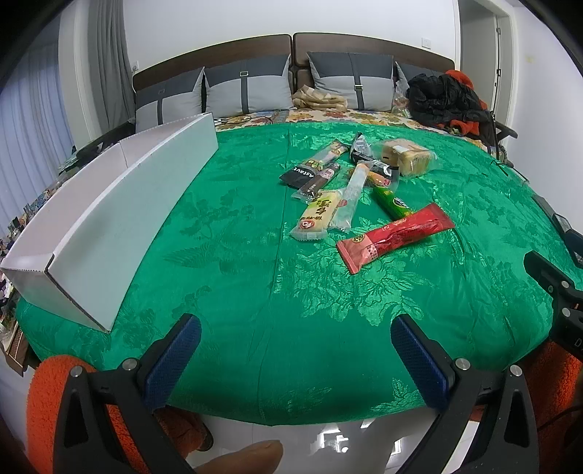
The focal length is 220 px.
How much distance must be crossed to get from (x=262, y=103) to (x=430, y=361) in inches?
56.33

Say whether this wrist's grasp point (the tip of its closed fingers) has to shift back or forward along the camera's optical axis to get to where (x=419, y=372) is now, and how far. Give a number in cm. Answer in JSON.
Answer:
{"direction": "back", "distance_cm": 6.0}

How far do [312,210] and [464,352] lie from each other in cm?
21.6

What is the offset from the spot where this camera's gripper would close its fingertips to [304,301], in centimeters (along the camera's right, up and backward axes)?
(0.9, -1.0, -6.2)

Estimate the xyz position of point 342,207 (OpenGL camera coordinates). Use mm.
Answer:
(57, 51, -258)

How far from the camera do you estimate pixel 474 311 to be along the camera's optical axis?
161 millimetres

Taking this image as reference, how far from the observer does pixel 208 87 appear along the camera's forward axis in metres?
1.10

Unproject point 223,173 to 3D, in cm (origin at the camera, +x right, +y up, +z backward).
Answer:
(-13.3, 14.5, -39.3)

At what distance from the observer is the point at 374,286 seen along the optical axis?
196 mm

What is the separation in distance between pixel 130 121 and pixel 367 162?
186.4cm

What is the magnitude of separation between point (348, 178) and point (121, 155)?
1.984ft

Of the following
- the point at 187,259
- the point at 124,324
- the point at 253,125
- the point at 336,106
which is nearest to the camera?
the point at 124,324

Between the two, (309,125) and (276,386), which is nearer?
(276,386)

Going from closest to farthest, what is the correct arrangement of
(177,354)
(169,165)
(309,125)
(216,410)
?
(177,354), (216,410), (169,165), (309,125)

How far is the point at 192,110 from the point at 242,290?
1.49 m

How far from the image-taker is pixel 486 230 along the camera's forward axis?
0.792ft

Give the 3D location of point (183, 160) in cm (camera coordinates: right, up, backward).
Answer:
(-19.0, 15.6, -33.3)

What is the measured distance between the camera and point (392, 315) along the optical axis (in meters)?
0.17

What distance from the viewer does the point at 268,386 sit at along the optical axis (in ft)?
0.46

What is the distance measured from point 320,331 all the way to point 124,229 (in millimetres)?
233

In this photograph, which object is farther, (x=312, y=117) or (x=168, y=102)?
(x=168, y=102)

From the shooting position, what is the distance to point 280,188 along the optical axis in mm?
332

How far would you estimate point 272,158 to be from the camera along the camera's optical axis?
42.4 cm

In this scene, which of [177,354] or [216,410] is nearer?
[177,354]

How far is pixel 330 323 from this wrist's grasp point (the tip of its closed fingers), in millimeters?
59

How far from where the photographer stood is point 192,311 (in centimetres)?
18.9

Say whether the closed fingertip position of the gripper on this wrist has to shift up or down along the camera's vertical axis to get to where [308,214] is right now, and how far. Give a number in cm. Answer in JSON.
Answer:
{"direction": "up", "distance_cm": 7.5}
